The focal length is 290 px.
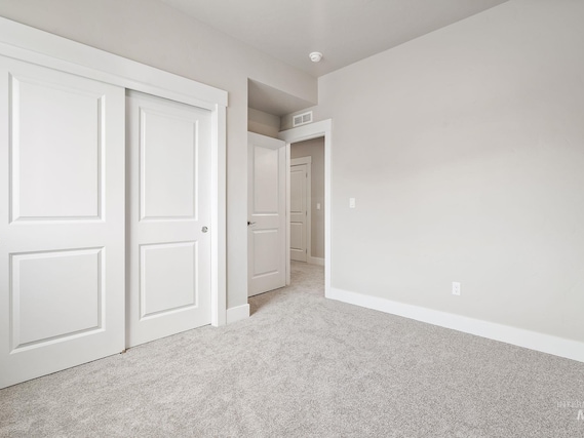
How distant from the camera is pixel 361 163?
11.0ft

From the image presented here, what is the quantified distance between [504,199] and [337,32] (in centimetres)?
215

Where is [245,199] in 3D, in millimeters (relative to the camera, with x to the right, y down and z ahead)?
(-472, -201, 3014)

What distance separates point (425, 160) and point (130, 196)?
266 cm

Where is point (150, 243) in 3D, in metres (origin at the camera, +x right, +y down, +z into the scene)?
(-1.16, 0.20, 2.44)

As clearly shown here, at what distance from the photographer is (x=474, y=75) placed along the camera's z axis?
2502mm

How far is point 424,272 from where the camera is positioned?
2842 millimetres

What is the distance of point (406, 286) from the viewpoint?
2.96 metres

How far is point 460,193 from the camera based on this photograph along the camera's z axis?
8.53 feet

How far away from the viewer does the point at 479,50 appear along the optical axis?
2.47m

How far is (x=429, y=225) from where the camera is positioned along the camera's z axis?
2.80 metres

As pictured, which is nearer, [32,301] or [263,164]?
[32,301]

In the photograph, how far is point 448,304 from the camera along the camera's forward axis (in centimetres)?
268

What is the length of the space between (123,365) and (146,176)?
4.60 feet

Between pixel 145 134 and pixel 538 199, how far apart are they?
316cm

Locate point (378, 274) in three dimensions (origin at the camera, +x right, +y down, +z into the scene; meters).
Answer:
(0.96, 0.62, 3.20)

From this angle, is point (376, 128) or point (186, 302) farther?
point (376, 128)

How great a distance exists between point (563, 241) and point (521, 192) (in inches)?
18.1

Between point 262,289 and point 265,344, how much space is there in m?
1.55

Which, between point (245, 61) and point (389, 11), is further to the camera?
point (245, 61)

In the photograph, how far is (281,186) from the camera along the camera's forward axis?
4.12 m

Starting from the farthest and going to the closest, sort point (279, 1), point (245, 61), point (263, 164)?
point (263, 164) → point (245, 61) → point (279, 1)

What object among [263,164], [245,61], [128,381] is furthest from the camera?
[263,164]
